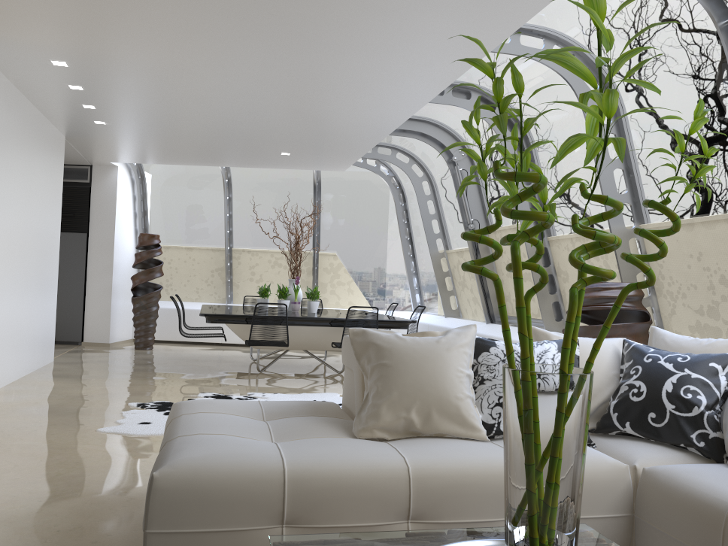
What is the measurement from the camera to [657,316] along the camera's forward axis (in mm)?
5620

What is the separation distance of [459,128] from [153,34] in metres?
4.27

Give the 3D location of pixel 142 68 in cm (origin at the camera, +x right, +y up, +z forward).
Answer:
(-189, 175, 567)

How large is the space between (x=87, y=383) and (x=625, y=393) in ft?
18.4

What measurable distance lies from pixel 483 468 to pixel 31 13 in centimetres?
426

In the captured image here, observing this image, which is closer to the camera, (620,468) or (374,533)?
(374,533)

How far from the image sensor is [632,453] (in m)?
2.76

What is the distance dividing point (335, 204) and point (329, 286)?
1.48m

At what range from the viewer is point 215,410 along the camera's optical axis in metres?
3.21

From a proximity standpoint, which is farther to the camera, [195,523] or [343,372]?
[343,372]

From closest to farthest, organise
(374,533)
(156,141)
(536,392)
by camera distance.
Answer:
(536,392) → (374,533) → (156,141)

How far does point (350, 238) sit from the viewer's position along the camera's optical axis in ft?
38.6

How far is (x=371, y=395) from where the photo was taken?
9.55ft

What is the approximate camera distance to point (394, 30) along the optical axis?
4.63 meters

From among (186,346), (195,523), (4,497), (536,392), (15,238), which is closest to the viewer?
(536,392)

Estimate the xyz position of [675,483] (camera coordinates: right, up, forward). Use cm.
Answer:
(114, -77, 245)

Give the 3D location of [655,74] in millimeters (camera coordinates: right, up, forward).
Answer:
(2184, 1491, 5027)

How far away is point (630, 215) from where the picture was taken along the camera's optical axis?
574 centimetres

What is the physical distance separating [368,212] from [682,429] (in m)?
9.11

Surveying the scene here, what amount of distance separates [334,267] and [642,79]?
7327 mm

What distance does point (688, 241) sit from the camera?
199 inches

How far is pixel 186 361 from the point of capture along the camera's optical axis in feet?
30.0

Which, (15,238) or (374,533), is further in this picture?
(15,238)
